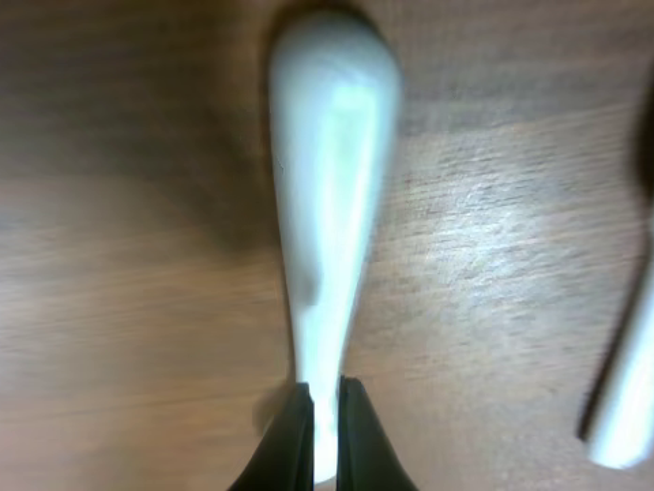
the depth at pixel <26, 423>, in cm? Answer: 15.2 cm
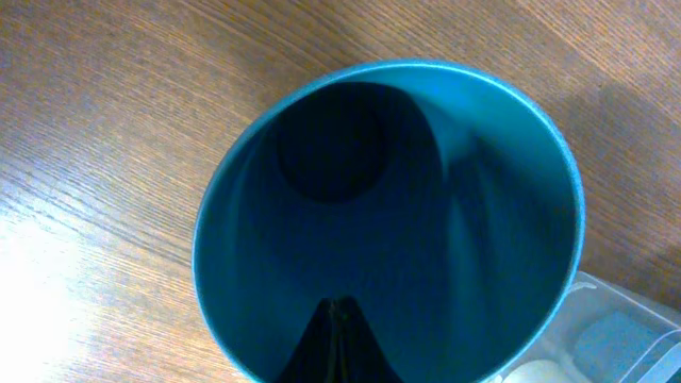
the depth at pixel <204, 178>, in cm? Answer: 23.6 cm
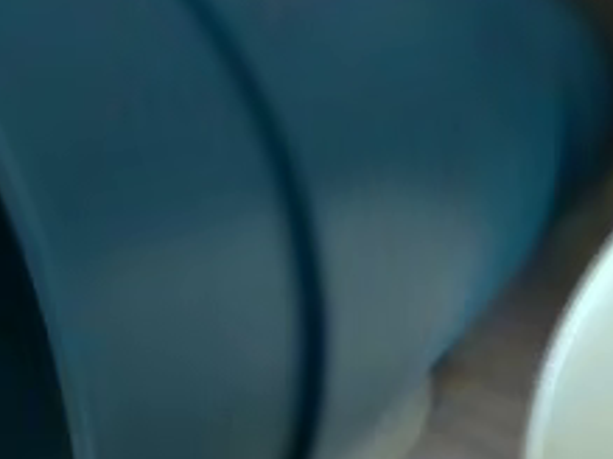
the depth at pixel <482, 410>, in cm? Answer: 26.8 cm
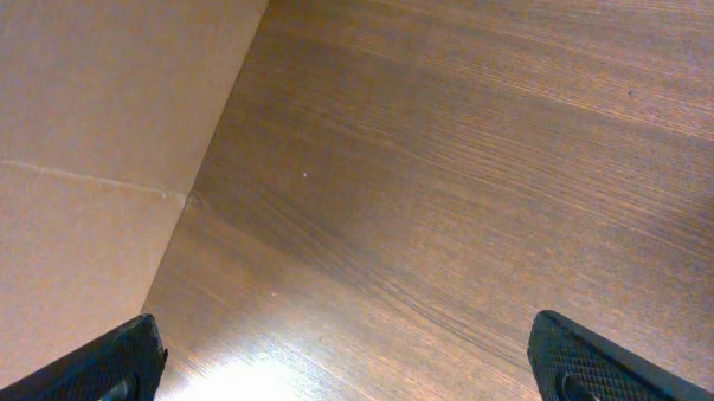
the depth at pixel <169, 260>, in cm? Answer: 56.4 cm
